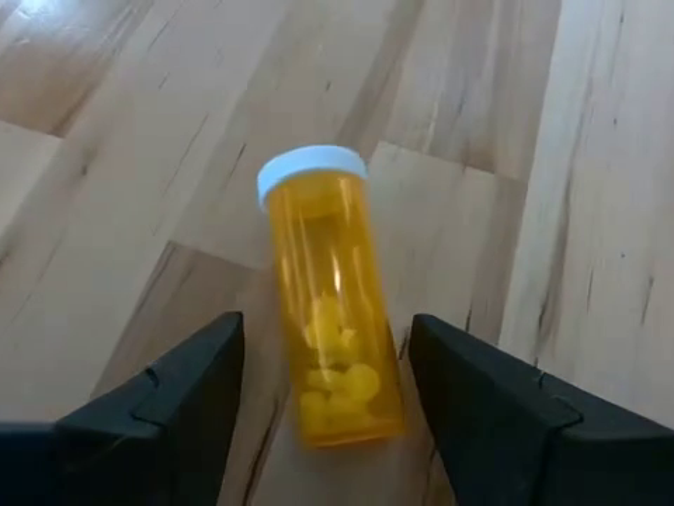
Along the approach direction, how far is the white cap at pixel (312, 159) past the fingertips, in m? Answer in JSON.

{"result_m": 0.006}

